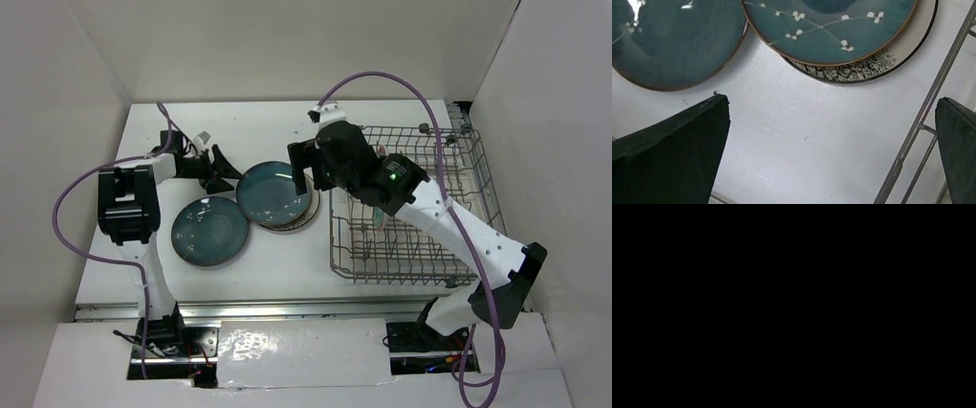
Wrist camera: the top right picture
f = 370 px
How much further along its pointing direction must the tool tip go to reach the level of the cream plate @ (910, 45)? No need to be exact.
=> 20 cm
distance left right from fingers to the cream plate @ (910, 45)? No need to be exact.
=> 8 cm to the right
